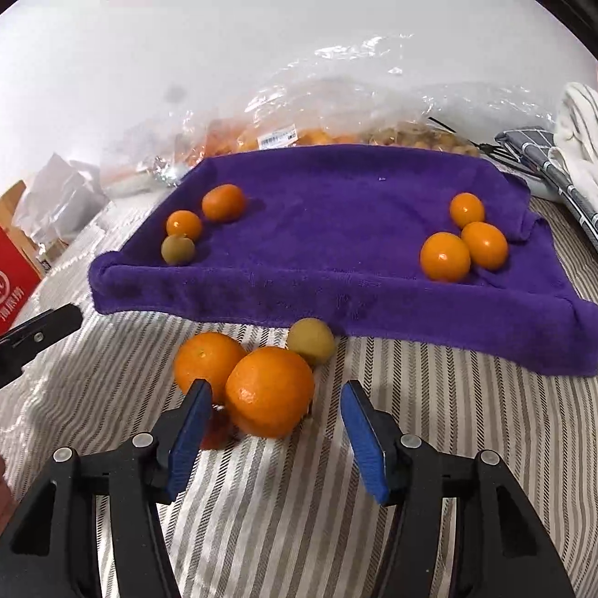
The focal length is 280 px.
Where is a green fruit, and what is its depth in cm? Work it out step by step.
Position in the image: (310, 339)
Opposite edges: (292, 325), (332, 354)
Apparent size = √((332 - 292)² + (354 - 325)²) = 49 px
Physical size ≈ 2.6 cm
Depth = focal length · physical size / apparent size = 280 · 2.6 / 49 = 14.9 cm
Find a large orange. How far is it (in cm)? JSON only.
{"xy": [269, 391], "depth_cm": 11.1}
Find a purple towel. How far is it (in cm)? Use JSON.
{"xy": [335, 225], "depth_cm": 22.0}
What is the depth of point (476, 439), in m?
0.104
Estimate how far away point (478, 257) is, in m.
0.153
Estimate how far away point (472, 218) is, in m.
0.172
